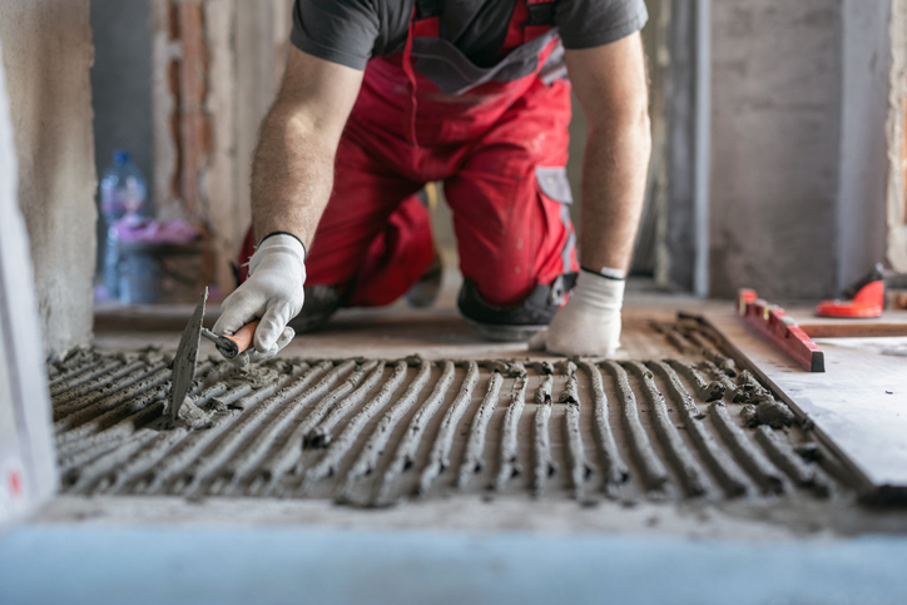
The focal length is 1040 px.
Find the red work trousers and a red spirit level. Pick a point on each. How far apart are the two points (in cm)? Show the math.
Red work trousers: at (476, 194), depth: about 153.3 cm
Red spirit level: at (779, 330), depth: about 133.0 cm
Difference in the image plane: about 42.8 cm
Depth difference = 153.3 - 133.0 = 20.3 cm
Total distance = sqrt(difference in the image plane^2 + depth difference^2) = sqrt(42.8^2 + 20.3^2) = 47.4 cm
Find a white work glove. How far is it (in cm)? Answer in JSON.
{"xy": [267, 298], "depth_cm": 112.6}
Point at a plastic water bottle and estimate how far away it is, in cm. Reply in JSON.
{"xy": [119, 208], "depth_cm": 242.9}
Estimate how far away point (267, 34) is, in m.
2.478
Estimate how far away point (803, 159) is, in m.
1.922
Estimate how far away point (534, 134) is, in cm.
152.6
